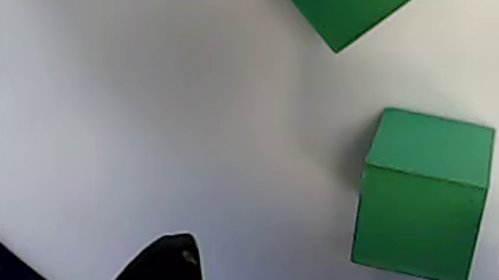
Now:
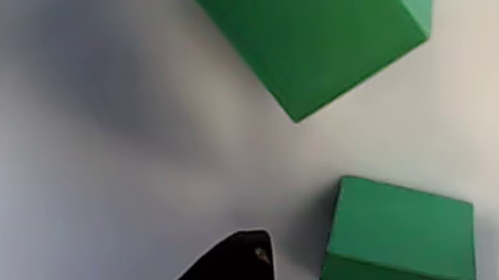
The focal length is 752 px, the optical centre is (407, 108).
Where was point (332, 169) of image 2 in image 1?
[374, 99]
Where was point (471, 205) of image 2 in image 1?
[492, 130]
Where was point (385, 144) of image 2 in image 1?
[419, 76]
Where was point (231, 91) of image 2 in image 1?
[290, 35]
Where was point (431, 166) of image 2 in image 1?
[458, 95]
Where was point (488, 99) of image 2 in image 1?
out of view
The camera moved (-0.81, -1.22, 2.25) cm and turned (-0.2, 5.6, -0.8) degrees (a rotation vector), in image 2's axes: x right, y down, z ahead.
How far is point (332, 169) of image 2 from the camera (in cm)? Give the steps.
Match in image 1: (374, 99)
Lens distortion: small
Without the rotation = (374, 99) rotated by (0.2, -5.6, 0.8) degrees = (300, 95)
Shift in y = 95 - 169 = -74 px
Pixels from centre = 95 - 108 = -13 px
Depth = (focal length * move down - pixels from centre * move ahead) / shift = (752 * (-1.22) - (-13) * 2.25) / (-74) = (-917.44 - (-29.25)) / (-74) = -888.19 / (-74) = 12.0 cm
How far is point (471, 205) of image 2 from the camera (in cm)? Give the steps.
Match in image 1: (492, 130)
Lens distortion: small
Without the rotation = (492, 130) rotated by (0.2, -5.6, 0.8) degrees = (418, 128)
Shift in y = 128 - 205 = -77 px
Pixels from centre = 128 - 108 = 20 px
Depth = (focal length * move down - pixels from centre * move ahead) / shift = (752 * (-1.22) - 20 * 2.25) / (-77) = (-917.44 - 45) / (-77) = -962.44 / (-77) = 12.5 cm
